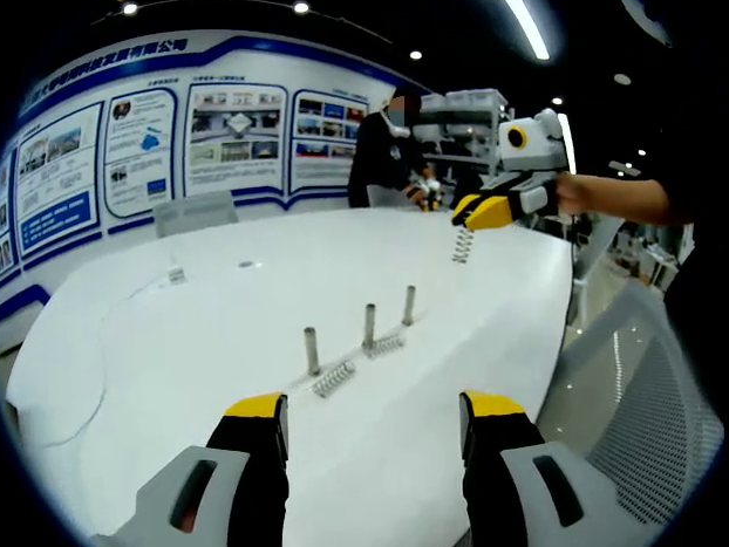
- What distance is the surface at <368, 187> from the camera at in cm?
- 152.8 cm
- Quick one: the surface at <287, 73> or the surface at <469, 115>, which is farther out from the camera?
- the surface at <469, 115>
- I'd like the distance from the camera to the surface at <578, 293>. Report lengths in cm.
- 71.9 cm
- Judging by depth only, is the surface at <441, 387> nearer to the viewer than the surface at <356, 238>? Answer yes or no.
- yes
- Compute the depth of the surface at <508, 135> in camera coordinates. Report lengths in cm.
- 22.0 cm
